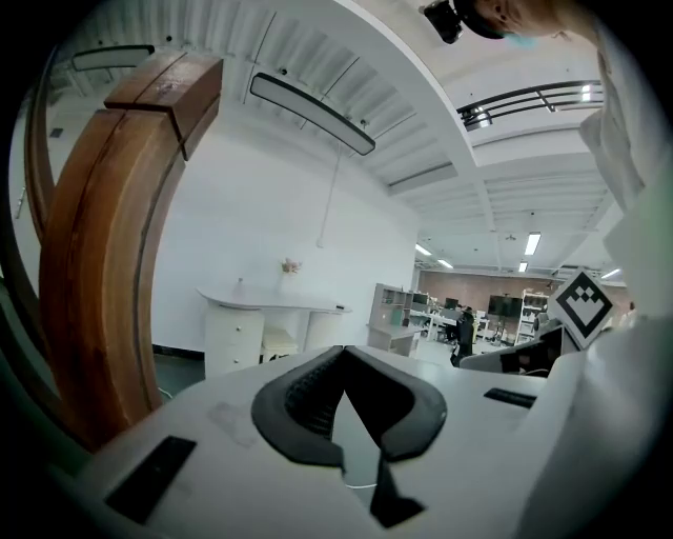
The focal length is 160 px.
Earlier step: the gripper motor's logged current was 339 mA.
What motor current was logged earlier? 339 mA
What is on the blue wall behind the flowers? The wall behind the flowers is white, not blue, and looks plain.
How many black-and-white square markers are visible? There is one black-and-white square marker, on the right.
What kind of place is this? It's an indoor office or lab space with desks and ceiling lights.
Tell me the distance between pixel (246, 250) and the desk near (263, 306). 68 centimetres.
